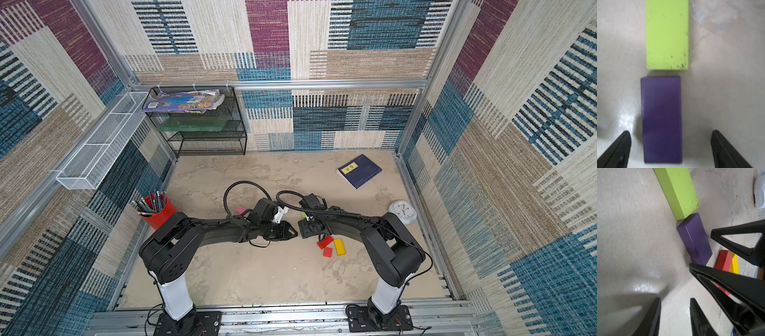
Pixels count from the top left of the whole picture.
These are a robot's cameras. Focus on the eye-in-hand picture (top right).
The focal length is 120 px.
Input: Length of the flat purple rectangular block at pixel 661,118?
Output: 6.1 centimetres
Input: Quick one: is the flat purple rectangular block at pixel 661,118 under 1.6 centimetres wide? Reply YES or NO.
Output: NO
